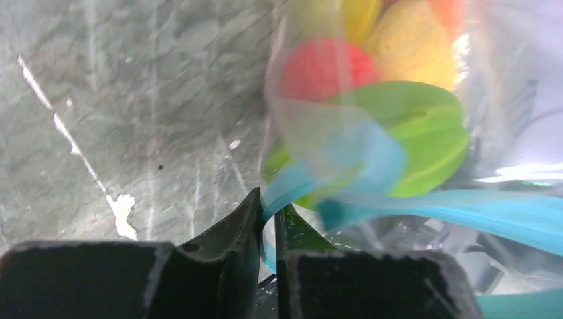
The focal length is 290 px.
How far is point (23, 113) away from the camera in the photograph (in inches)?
5.31

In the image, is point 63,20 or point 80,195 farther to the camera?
point 80,195

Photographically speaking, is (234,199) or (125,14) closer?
(125,14)

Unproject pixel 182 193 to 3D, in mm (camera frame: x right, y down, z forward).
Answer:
(-66, 21, 192)

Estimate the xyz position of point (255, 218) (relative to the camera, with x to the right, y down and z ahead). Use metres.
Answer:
(-0.009, 0.021, 0.106)

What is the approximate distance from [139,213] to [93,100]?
72mm

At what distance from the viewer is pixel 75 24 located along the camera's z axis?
135 mm

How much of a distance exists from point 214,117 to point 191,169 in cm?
3.8

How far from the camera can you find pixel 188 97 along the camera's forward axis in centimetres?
17.5

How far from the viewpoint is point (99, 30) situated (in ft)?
0.463

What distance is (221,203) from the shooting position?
211mm

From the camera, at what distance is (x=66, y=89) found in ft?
0.462

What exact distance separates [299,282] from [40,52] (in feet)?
0.540

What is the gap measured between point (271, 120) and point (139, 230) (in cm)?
11.7

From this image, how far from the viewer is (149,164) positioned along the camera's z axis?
0.572ft

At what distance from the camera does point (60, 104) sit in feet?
0.464

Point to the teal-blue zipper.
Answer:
(465, 206)

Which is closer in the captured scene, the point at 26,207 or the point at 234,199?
the point at 26,207
